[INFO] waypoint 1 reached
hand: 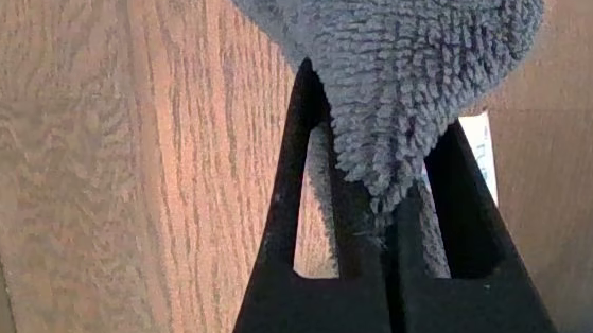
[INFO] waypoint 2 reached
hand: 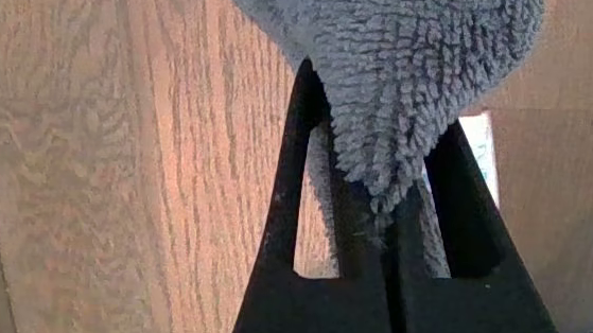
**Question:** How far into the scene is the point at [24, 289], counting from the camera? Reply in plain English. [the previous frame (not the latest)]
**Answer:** Looks like 569 mm.

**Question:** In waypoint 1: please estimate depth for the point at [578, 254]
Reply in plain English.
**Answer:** 547 mm from the camera.

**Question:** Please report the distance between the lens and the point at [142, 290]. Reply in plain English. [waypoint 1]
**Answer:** 571 mm, roughly.

